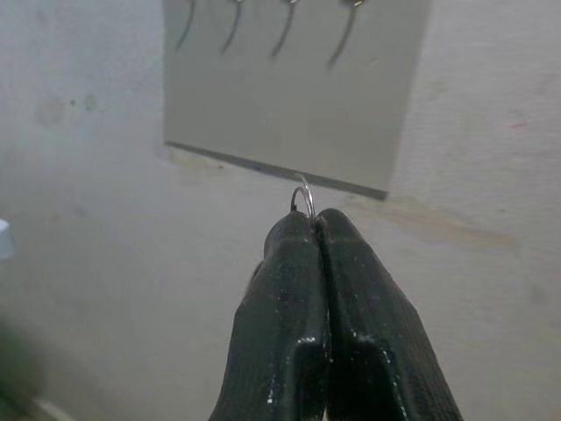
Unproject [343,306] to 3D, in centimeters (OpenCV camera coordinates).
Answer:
(1.1, 1.8, 6.3)

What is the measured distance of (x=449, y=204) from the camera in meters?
0.32

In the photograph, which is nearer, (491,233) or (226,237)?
(491,233)

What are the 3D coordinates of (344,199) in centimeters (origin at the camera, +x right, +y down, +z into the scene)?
(6.3, -0.8, 35.9)

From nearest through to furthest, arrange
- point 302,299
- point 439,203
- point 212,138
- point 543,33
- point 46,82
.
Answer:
point 302,299 → point 543,33 → point 439,203 → point 212,138 → point 46,82

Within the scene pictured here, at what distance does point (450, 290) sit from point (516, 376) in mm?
100

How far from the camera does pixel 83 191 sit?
0.56 meters

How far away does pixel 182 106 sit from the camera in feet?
1.39

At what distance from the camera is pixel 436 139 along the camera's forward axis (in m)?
0.31

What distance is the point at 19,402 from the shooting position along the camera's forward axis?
0.90 metres

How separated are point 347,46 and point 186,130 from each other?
214 mm

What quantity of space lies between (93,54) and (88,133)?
0.11 m

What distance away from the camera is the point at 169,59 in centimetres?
41.4

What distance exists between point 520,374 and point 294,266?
370 mm

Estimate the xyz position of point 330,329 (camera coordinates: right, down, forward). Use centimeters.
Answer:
(0.9, 2.2, 6.2)

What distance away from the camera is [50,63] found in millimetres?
517

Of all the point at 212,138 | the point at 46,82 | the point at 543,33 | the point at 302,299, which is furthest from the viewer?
the point at 46,82

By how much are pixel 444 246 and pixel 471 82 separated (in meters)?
0.14

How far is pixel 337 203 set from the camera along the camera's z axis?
0.36 m

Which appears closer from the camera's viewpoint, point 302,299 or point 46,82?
point 302,299

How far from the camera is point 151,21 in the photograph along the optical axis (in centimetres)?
41.4

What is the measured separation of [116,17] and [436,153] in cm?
41.2

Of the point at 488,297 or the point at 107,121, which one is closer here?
the point at 488,297
